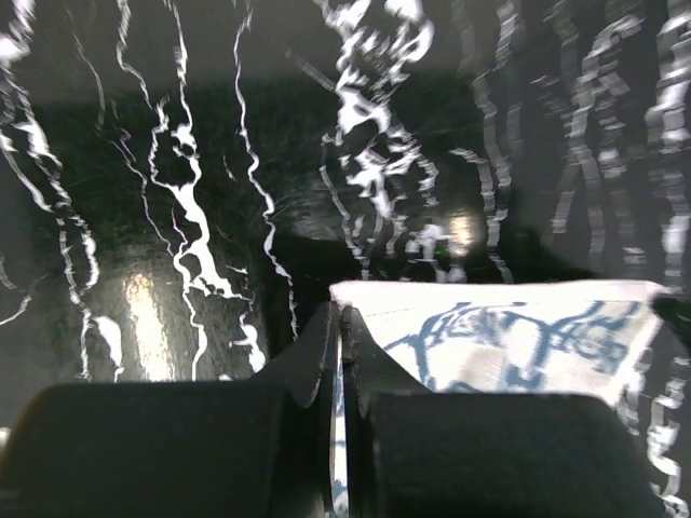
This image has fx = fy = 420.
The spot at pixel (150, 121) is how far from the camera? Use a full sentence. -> From the lens, the spot at pixel (150, 121) is about 8.1 inches away.
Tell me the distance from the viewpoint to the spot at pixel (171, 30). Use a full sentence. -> The camera's distance to the spot at pixel (171, 30) comes out to 7.9 inches.
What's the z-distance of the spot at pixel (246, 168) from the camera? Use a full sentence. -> From the lens, the spot at pixel (246, 168) is about 8.6 inches away.
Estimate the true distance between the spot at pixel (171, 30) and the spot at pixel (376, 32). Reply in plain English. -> Straight-line distance, the spot at pixel (171, 30) to the spot at pixel (376, 32): 4.1 inches.
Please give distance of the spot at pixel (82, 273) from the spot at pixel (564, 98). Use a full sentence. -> The real-world distance between the spot at pixel (82, 273) and the spot at pixel (564, 98) is approximately 11.5 inches.
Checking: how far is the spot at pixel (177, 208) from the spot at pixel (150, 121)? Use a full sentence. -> Going straight from the spot at pixel (177, 208) to the spot at pixel (150, 121) covers 1.7 inches.
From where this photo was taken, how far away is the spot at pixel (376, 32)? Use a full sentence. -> In this image, the depth of the spot at pixel (376, 32) is roughly 8.9 inches.
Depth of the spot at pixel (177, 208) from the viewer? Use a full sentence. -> Looking through the camera, the spot at pixel (177, 208) is about 8.4 inches away.
